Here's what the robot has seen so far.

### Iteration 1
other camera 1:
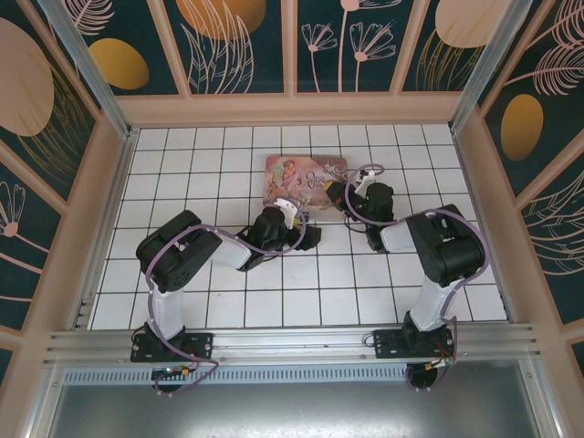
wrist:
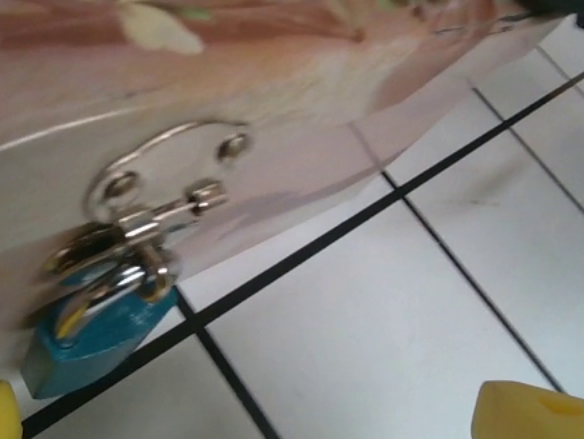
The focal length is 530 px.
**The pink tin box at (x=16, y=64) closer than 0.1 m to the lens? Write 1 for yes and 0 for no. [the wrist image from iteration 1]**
1

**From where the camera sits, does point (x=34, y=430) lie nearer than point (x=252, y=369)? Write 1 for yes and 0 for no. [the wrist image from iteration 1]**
1


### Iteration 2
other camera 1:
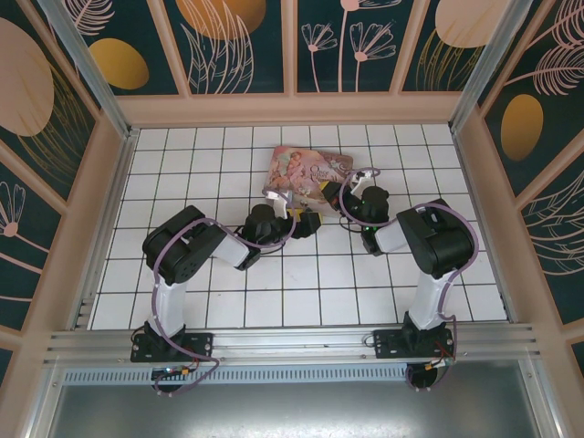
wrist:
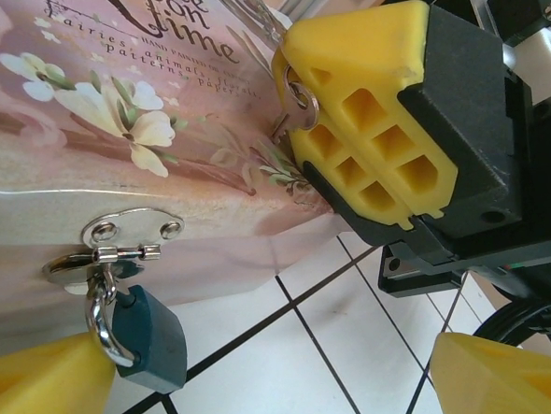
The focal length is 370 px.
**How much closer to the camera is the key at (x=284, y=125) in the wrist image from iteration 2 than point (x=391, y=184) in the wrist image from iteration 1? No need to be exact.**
0.08 m.

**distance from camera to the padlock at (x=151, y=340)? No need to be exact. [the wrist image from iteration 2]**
0.09 m.

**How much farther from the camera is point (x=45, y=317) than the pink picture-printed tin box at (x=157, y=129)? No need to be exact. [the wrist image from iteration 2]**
0.02 m.

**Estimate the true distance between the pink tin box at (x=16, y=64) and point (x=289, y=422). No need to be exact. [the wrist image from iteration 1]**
0.11 m.

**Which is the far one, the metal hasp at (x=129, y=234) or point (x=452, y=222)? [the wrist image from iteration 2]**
Point (x=452, y=222).

